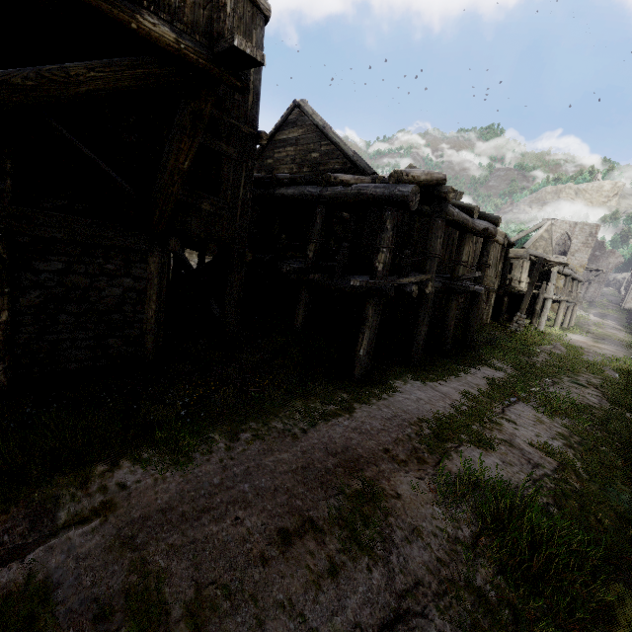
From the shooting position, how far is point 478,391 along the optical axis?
834 centimetres

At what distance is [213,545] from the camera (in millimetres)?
3336

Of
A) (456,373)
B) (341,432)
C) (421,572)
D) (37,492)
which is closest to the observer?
(421,572)

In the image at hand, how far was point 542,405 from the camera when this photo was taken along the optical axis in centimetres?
824

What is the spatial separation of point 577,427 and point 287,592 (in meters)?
7.66

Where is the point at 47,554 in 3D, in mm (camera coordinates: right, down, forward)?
(-2545, 2264, 3000)

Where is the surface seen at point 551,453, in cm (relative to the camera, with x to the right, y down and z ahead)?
(446, 261, 599)

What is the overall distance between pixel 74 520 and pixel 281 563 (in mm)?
2243

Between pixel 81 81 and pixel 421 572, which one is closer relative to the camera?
pixel 421 572

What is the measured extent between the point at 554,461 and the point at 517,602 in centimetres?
343

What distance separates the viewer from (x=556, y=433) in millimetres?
6871

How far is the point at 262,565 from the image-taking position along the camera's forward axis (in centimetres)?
323

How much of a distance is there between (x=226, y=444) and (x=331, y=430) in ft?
5.82

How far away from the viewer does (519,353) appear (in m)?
13.6

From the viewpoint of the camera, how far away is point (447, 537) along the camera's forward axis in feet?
12.7

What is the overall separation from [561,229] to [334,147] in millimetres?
41572

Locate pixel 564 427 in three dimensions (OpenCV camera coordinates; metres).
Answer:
(5.68, 2.54, 7.23)

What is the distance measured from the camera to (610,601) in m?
3.63

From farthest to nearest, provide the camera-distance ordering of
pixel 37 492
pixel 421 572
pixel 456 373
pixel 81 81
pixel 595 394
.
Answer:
pixel 595 394, pixel 456 373, pixel 81 81, pixel 37 492, pixel 421 572

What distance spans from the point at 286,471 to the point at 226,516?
1.04m

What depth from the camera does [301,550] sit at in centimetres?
345

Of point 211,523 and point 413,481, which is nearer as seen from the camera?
point 211,523
